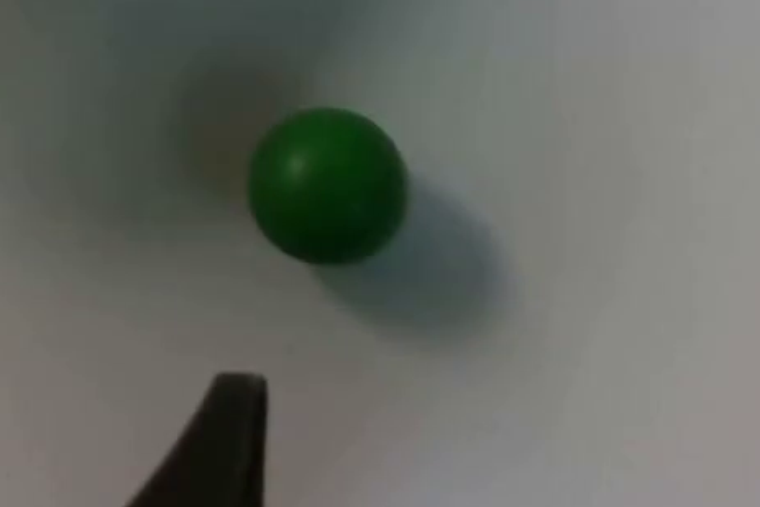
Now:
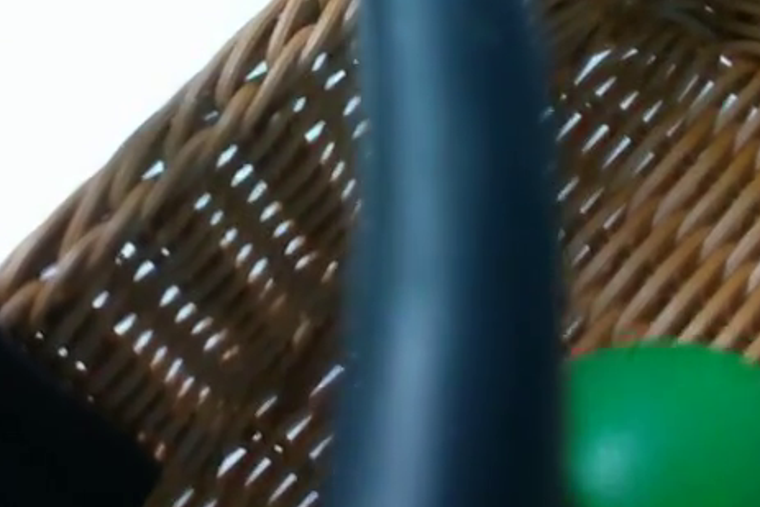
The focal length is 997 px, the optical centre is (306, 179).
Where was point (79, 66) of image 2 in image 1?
out of view
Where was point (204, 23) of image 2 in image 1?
out of view
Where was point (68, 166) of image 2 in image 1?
out of view
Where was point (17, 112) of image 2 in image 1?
out of view
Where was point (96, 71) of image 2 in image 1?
out of view
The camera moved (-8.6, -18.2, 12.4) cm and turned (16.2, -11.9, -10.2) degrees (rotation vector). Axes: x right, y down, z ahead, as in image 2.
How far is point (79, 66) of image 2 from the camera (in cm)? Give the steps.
In image 1: out of view, so can't triangulate
Depth by eye ≈ 30.7 cm
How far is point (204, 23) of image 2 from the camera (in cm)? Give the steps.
In image 1: out of view, so can't triangulate
Depth by eye ≈ 31.0 cm
